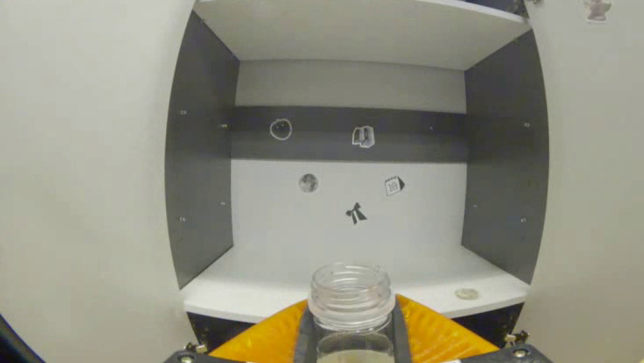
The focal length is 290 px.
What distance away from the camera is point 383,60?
1.730ft

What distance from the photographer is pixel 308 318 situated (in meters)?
0.12

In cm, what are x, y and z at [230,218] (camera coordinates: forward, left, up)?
(58.1, 19.7, -9.2)

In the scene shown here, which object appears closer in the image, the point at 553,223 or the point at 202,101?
the point at 553,223

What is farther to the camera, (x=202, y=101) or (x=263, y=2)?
(x=202, y=101)

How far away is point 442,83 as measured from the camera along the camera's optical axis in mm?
547

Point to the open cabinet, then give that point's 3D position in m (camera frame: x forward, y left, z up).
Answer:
(351, 25), at (0.385, -0.043, 0.282)

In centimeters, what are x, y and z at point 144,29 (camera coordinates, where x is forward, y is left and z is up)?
(19.9, 18.4, 16.2)

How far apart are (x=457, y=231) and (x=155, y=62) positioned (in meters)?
0.65

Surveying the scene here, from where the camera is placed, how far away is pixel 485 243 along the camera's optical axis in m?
0.47

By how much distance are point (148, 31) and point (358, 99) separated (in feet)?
1.43

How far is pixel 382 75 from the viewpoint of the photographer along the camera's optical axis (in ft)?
1.80

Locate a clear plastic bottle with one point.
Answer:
(352, 354)

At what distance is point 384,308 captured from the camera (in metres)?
0.11

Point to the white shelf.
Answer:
(281, 279)

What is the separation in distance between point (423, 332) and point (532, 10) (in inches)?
18.22

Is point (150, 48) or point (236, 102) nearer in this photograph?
point (150, 48)

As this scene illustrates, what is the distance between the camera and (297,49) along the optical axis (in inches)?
19.45

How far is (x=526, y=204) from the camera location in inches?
13.58

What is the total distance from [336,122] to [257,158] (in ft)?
0.60
